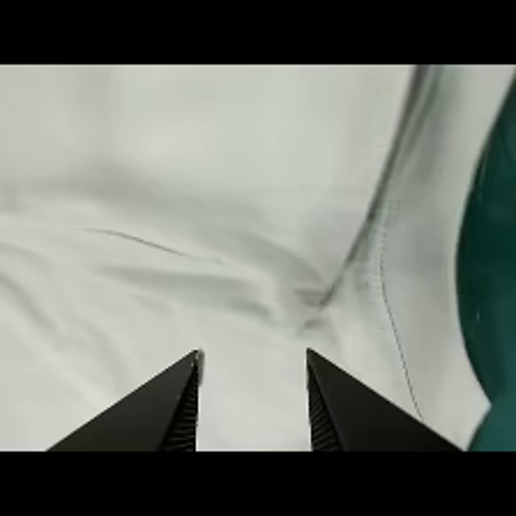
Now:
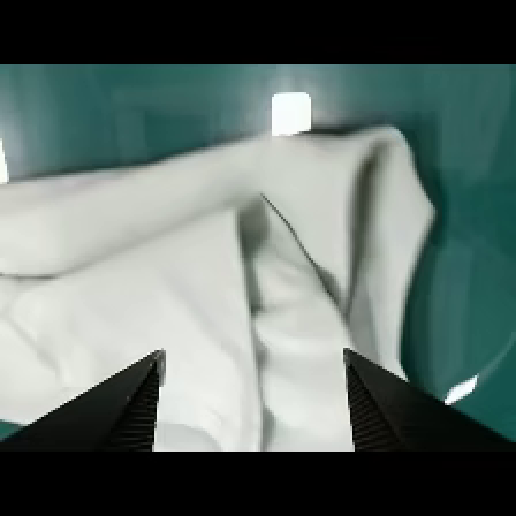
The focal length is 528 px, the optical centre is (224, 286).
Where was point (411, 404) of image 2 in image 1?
on the gripper
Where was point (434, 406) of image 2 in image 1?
on the gripper
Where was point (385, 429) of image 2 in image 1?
on the gripper
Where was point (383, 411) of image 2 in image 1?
on the gripper
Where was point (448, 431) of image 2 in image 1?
on the gripper
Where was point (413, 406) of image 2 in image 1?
on the gripper
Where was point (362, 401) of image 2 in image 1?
on the gripper
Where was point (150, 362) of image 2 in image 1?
on the gripper
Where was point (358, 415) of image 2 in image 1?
on the gripper
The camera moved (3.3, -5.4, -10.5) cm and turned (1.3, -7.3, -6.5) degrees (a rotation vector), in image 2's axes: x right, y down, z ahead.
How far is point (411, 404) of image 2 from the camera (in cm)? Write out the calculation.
Same point in image 1: it moves with the camera, so can't triangulate
Depth ≈ 12.9 cm
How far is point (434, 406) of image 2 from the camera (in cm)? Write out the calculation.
Same point in image 1: it moves with the camera, so can't triangulate
Depth ≈ 12.7 cm
